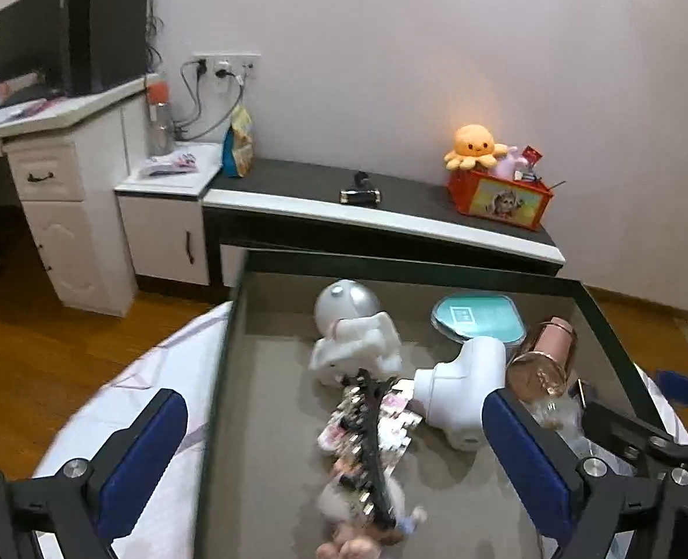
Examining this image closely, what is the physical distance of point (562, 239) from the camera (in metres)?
1.407

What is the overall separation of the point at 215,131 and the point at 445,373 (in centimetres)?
125.6

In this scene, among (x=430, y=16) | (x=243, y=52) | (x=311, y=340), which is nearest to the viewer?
(x=311, y=340)

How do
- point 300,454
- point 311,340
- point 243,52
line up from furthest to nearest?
point 243,52, point 311,340, point 300,454

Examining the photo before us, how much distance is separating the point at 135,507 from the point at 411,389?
0.538 feet

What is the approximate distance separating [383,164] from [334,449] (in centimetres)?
121.0

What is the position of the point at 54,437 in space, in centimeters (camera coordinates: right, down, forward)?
(-83.1, 45.2, 70.0)

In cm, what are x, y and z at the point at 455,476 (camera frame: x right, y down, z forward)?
(6.7, 11.6, 18.1)

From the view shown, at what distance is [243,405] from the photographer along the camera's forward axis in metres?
0.197

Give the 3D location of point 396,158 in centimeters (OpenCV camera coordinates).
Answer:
(19.1, -43.9, 124.5)

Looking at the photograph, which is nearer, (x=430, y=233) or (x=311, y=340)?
(x=311, y=340)

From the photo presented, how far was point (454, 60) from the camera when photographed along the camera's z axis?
39.35 inches

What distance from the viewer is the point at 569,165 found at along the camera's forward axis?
1191mm

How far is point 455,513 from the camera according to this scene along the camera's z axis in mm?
162

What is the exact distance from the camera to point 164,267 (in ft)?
3.662

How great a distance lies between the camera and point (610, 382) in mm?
213

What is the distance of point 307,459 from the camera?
7.09 inches

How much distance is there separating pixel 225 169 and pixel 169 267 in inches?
14.96

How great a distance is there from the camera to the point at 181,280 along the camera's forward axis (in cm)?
115.1

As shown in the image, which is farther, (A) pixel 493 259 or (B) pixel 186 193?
(A) pixel 493 259

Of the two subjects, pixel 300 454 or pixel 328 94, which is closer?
pixel 300 454

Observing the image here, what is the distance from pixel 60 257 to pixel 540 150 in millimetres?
1759

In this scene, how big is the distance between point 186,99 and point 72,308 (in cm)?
88.3
